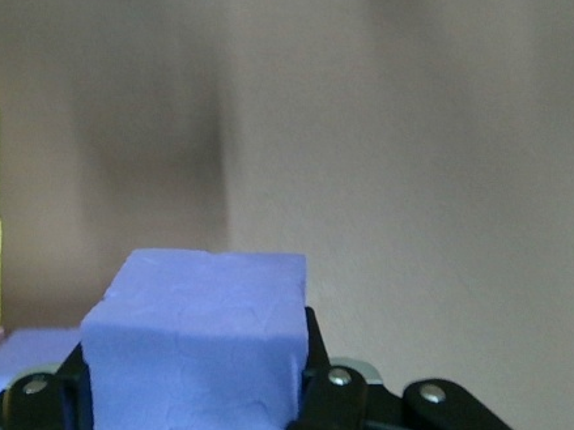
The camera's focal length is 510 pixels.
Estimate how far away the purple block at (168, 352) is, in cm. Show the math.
Physical size: about 5.4 cm
Endpoints: (84, 352), (306, 352)
Apparent size = 306 - 84 = 222 px
Distance from the camera = focal length * physical size / apparent size = 510 * 5.4 / 222 = 12.4 cm
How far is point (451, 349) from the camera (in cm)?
29.2
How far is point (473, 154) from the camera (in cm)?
29.2
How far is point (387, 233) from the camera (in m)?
0.29
